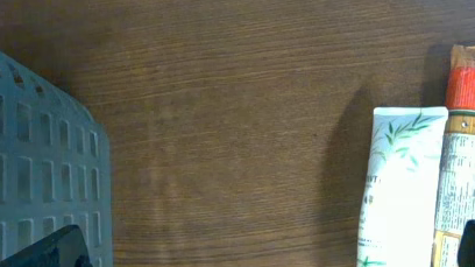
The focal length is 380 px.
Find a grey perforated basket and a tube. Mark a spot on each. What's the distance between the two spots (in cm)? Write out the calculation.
Grey perforated basket: at (7, 171), depth ≈ 21.3 cm
Tube: at (397, 212), depth ≈ 29.6 cm
Difference in the image plane ≈ 25.2 cm
Depth difference = 29.6 - 21.3 = 8.3 cm
Distance = √(difference in the image plane² + depth difference²) = √(25.2² + 8.3²) = 26.5 cm
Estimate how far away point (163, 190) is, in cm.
36.4
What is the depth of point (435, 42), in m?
0.366
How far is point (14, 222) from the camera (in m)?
0.213
